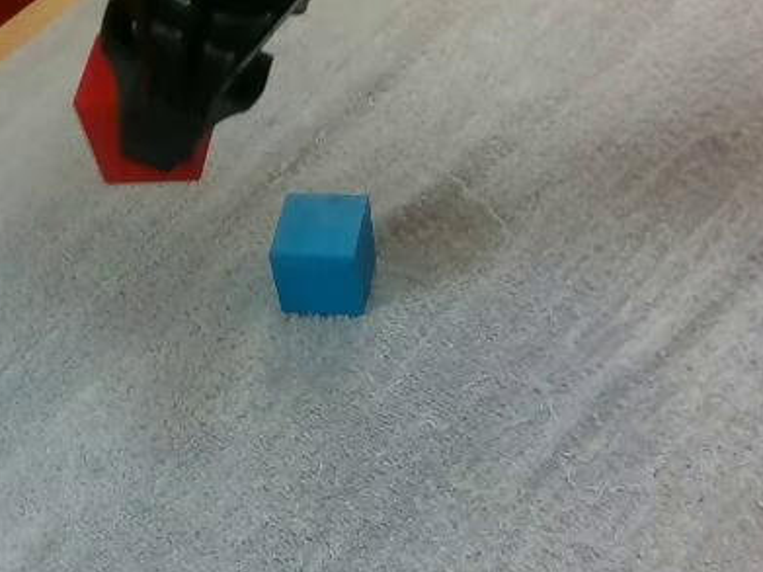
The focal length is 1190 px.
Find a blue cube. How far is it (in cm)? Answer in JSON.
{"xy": [324, 254], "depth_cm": 51.4}
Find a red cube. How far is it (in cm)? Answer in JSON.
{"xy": [106, 127], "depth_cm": 38.8}
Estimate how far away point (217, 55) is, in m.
0.352
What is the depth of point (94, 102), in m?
0.383
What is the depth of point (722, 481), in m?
0.453
